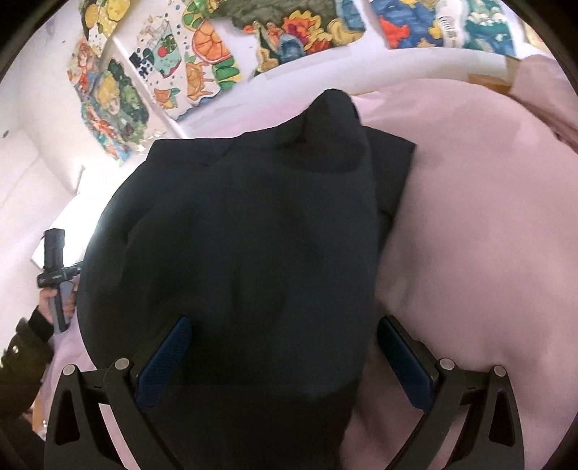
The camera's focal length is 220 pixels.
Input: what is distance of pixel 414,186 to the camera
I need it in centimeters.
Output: Around 12.4 cm
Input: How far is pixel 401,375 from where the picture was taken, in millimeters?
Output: Around 78 mm
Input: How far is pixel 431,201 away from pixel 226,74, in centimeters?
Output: Around 47.6 cm
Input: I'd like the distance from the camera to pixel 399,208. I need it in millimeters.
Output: Around 129 mm
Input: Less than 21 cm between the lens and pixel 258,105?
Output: No
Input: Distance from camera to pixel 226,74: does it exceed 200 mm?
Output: Yes
